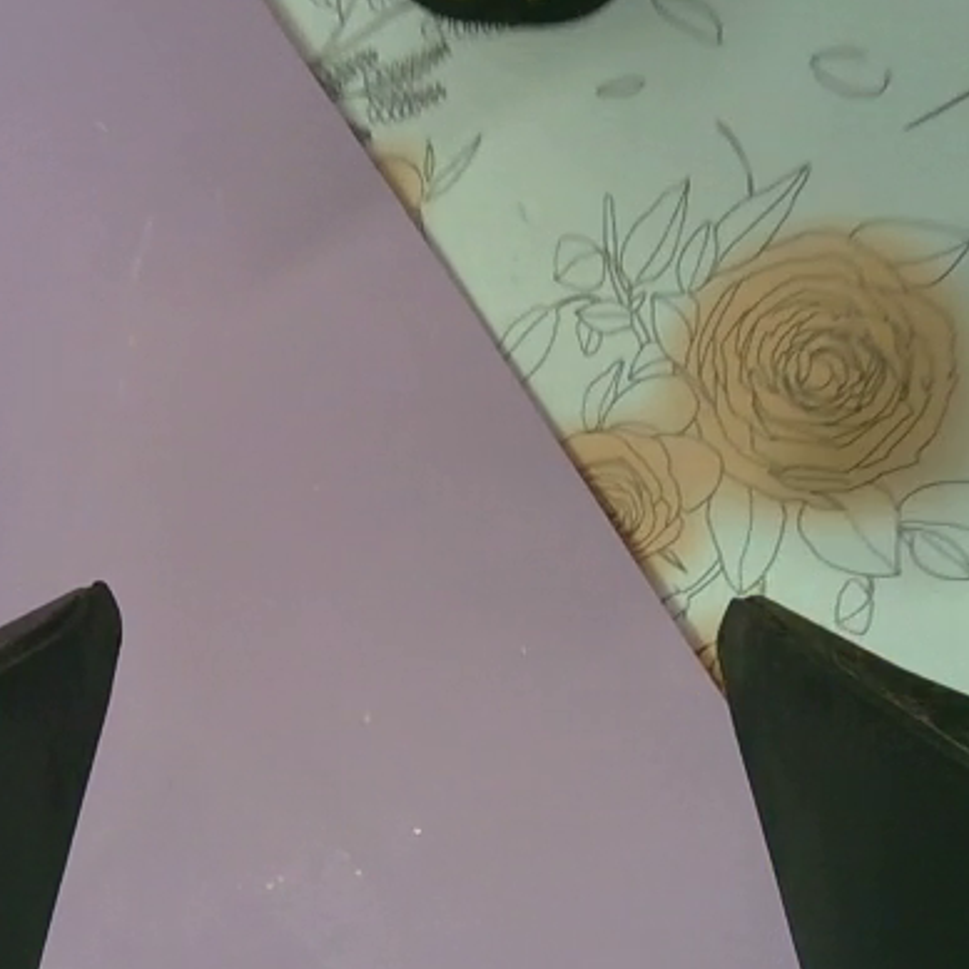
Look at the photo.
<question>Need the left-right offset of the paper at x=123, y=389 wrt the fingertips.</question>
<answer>6.6 centimeters to the left</answer>
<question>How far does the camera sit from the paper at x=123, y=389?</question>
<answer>21.9 centimeters</answer>
